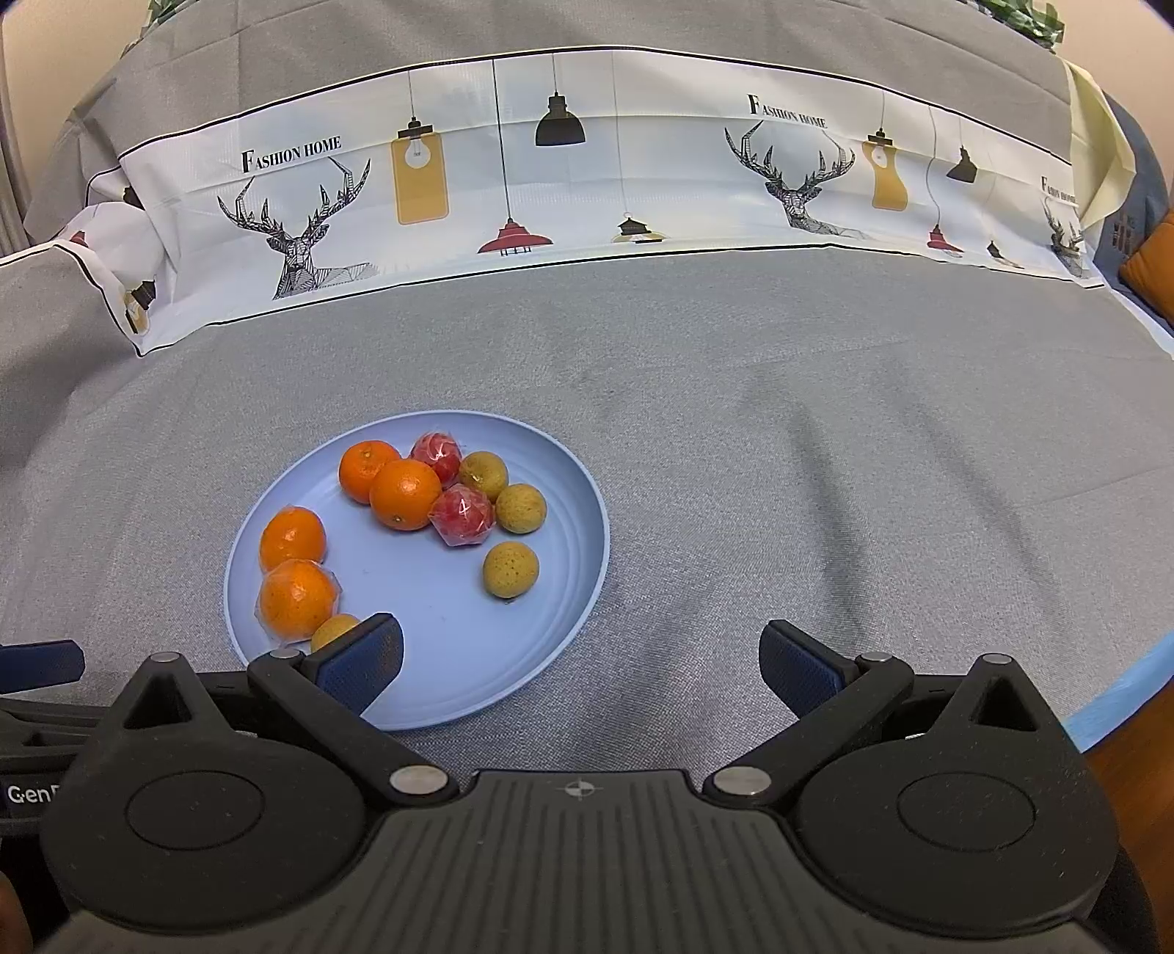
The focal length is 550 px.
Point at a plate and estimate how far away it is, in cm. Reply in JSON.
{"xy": [475, 647], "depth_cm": 23.8}
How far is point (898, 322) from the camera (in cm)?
44.5
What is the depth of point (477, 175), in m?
0.55
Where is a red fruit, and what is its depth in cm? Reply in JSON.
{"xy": [462, 511], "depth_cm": 26.3}
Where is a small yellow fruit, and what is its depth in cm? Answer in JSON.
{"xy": [511, 564], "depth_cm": 24.7}
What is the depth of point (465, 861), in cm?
4.4
